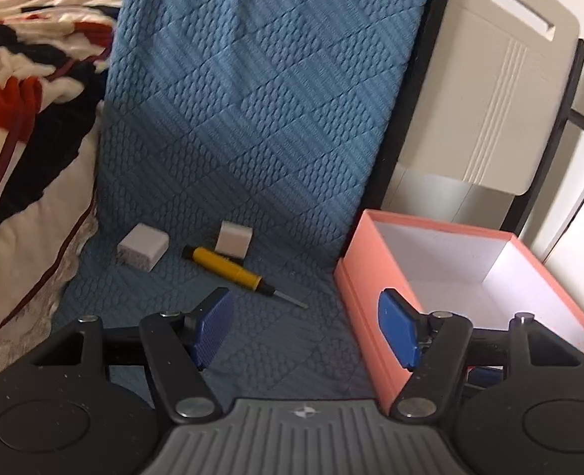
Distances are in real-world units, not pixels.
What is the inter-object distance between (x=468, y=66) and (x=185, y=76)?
35.6 centimetres

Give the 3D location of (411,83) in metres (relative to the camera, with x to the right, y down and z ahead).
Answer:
(0.143, -0.184, 0.412)

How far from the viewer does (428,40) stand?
15.22 inches

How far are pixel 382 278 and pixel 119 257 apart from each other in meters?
0.314

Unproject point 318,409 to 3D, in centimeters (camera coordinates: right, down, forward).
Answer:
(0.4, 3.1, 6.3)

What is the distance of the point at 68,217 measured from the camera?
13.84 inches

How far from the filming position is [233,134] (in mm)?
434

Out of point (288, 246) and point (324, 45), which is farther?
point (288, 246)

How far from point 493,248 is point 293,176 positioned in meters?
0.359

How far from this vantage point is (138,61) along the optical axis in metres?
0.366

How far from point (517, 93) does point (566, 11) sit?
18.7 centimetres

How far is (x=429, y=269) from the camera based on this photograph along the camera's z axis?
0.565 meters

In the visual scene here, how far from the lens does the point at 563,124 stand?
498mm

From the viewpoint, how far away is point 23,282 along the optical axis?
10.24 inches

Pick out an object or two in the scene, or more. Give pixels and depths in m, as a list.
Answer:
- blue mat (248, 94): 0.410 m

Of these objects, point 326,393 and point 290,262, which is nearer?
point 326,393

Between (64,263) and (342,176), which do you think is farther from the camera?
(342,176)

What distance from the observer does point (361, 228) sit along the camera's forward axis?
0.476 meters
